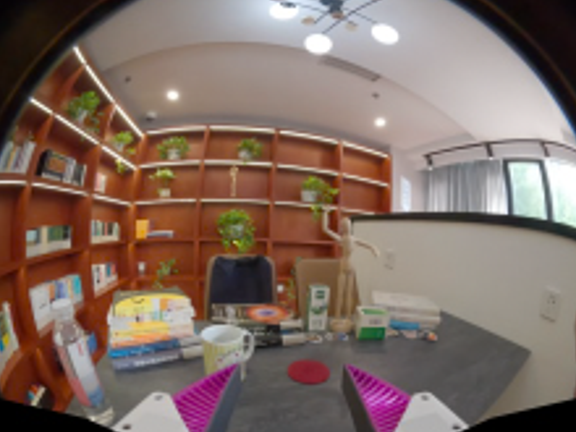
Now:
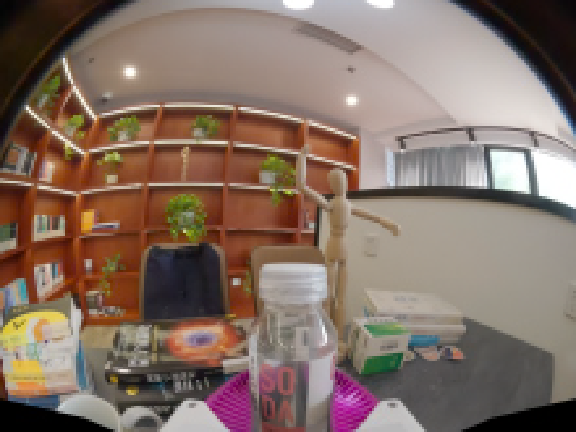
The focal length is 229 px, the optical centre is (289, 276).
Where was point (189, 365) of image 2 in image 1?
[263, 323]
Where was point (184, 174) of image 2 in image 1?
[233, 191]
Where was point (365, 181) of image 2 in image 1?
[396, 198]
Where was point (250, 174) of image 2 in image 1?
[292, 192]
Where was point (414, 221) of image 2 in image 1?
[420, 240]
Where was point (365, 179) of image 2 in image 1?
[396, 195]
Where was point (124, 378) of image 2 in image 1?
hidden
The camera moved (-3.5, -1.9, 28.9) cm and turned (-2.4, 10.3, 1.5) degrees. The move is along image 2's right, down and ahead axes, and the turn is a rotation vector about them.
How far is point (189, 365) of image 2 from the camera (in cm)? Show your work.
Same point in image 1: (263, 323)
Lens distortion: too large to triangulate
Depth by eye ≈ 26.8 cm
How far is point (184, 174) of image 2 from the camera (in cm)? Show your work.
Same point in image 1: (233, 191)
Lens distortion: too large to triangulate
Depth by eye ≈ 186.8 cm
